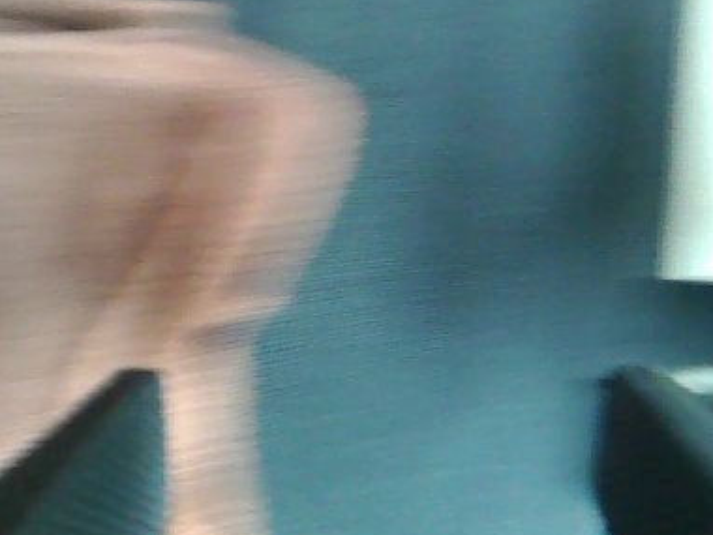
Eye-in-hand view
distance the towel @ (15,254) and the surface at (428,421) 14.5 cm.
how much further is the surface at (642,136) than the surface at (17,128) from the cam 19.0 cm.
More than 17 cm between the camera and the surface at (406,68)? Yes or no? Yes.
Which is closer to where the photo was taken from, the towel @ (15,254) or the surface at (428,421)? The towel @ (15,254).
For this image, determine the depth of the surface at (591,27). 32.3 cm.
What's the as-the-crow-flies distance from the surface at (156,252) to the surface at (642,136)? 23.0 cm.
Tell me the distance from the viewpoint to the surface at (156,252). 19.8 cm.
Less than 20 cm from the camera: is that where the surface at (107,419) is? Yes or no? Yes.
